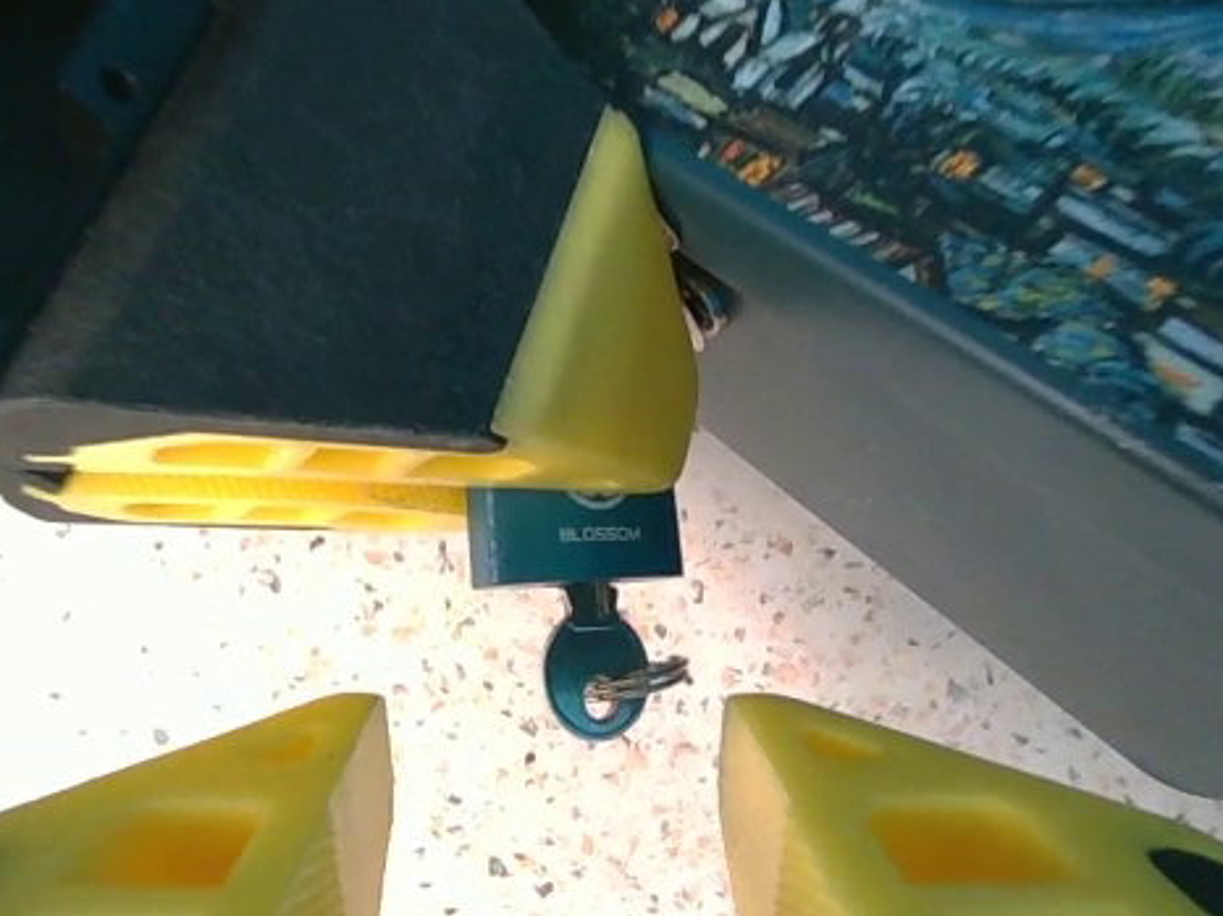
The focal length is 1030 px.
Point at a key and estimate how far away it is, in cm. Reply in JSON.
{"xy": [589, 673], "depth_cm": 11.3}
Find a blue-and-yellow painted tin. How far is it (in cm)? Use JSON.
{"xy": [1061, 116], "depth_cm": 9.2}
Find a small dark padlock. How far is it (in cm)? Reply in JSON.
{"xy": [578, 539], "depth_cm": 11.1}
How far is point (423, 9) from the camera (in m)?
0.090
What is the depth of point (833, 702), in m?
0.199
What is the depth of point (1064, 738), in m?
0.197
